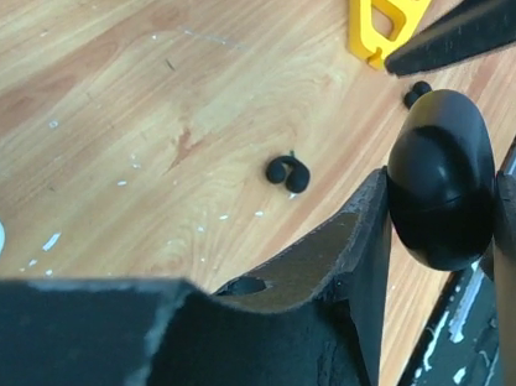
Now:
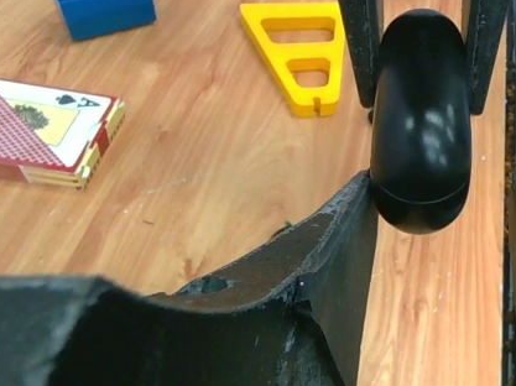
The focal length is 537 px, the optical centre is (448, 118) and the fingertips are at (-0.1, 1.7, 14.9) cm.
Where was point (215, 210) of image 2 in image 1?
[237, 95]
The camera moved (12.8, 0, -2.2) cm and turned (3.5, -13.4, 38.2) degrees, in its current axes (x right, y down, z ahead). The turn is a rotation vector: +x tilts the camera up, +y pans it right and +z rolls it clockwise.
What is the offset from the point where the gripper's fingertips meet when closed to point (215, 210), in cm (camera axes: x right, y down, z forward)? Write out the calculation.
Same point in image 1: (237, 95)
Lens distortion: small
Corrected for the turn = (237, 95) rotated by (-3.5, 13.4, -38.2) degrees = (402, 215)
Shift in x = 402 - 215 = 187 px
Pixels from centre = 402 - 448 = -46 px
Depth = (focal length * move right - pixels from centre * move ahead) / shift = (537 * 12.8 - (-46) * (-2.2)) / 187 = (6873.6 - 101.2) / 187 = 6772.4 / 187 = 36.2 cm
Right of the camera = (x - centre x) * depth / focal length = (215 - 448) * 36.2 / 537 = -15.7 cm
Down from the camera = (y - centre y) * depth / focal length = (210 - 118) * 36.2 / 537 = 6.2 cm
Offset = (right, down, depth) - fingertips = (-15.7, 6.2, 36.2) - (-0.1, 1.7, 14.9) = (-15.6, 4.5, 21.3) cm
Would closing now pinch that exact spot? no
